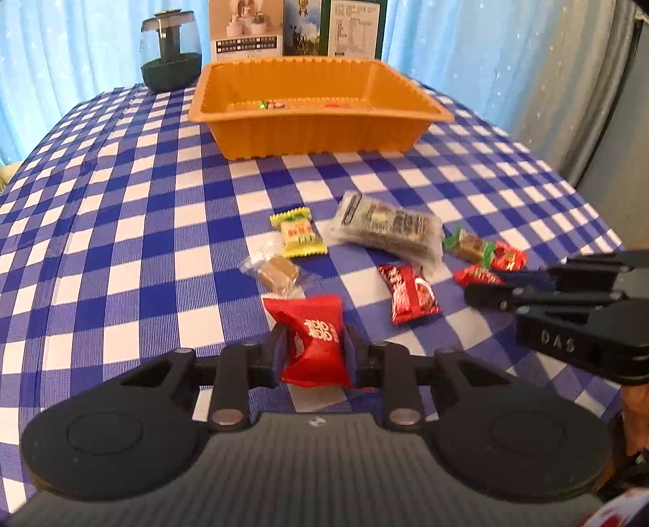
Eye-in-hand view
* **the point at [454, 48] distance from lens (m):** 0.691
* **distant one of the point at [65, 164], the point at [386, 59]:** point at [386, 59]
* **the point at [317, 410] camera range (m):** 0.149
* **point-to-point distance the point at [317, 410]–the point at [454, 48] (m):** 0.993
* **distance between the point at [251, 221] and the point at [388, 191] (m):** 0.133
